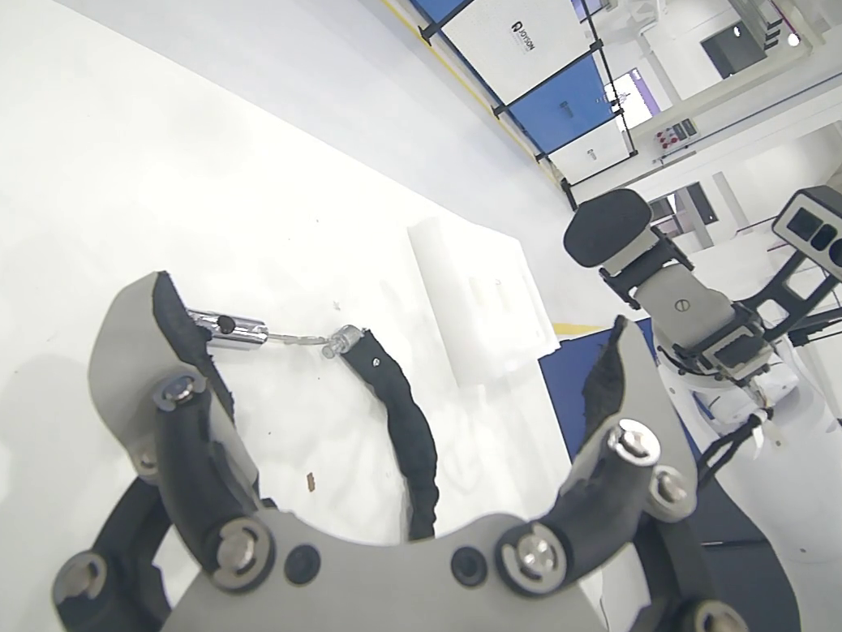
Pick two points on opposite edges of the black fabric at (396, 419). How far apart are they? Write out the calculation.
Physical span ≈ 15.6 cm
Opposite edges: (364, 332), (434, 523)
Apparent span = √((434 - 364)² + (523 - 332)²) = 203 px
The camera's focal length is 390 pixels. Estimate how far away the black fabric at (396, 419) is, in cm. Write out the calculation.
Distance = focal length × physical span / apparent span = 390 × 15.6 / 203 = 30.0 cm
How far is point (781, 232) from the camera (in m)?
0.24
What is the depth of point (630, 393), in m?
0.09
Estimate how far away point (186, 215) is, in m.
0.24
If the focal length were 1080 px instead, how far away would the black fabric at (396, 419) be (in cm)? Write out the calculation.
Distance = focal length × physical span / apparent span = 1080 × 15.6 / 203 = 83.0 cm
